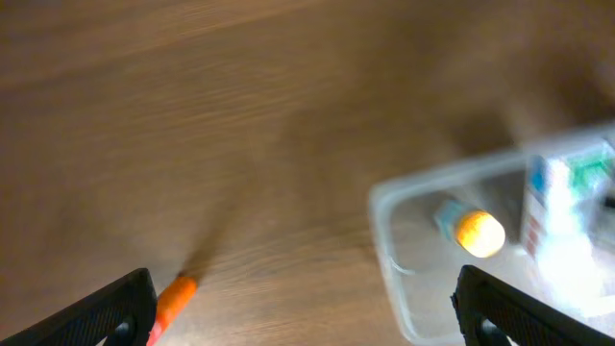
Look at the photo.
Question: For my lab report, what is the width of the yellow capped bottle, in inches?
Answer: My estimate is 1.5 in.

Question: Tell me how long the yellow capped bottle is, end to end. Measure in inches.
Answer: About 2.8 in, I think.

